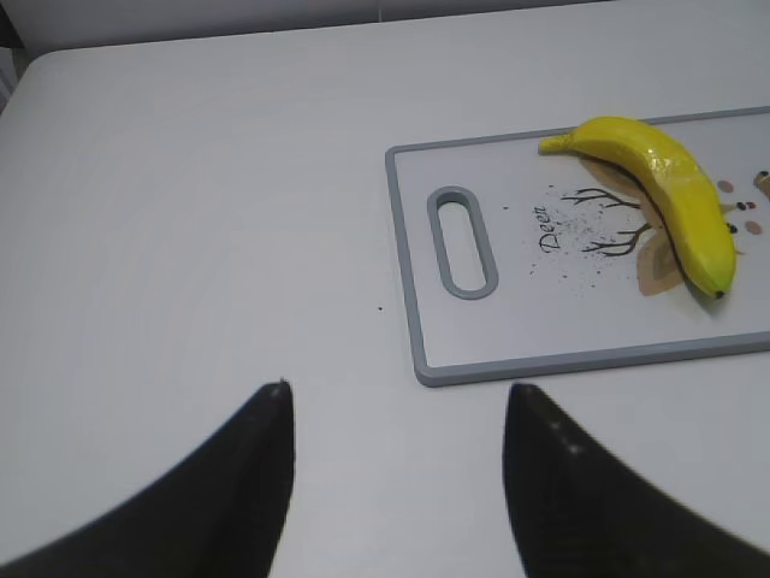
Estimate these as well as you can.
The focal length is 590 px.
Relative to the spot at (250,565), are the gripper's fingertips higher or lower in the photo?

higher

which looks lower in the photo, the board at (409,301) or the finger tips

the finger tips

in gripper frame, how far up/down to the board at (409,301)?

9.2 cm down

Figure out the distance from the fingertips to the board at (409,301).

29.5 cm

